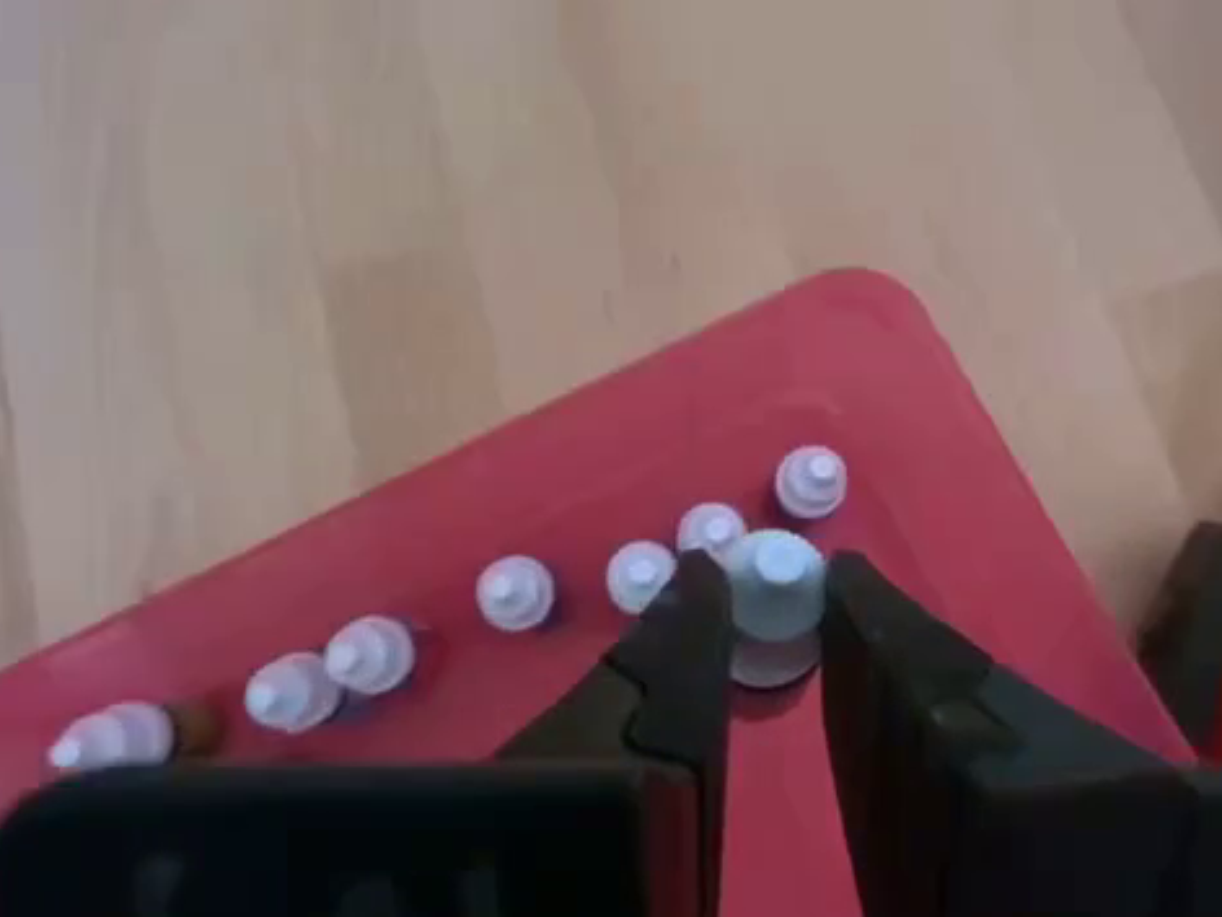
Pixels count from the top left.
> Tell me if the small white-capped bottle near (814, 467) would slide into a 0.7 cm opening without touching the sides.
No.
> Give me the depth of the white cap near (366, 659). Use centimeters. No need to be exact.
The camera is 19 cm from the white cap near (366, 659).
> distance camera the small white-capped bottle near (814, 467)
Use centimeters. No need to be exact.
About 20 cm from the camera.
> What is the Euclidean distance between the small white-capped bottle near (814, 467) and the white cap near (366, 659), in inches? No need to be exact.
The distance is about 4 in.
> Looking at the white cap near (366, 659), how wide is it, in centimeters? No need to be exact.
Close to 2 cm.
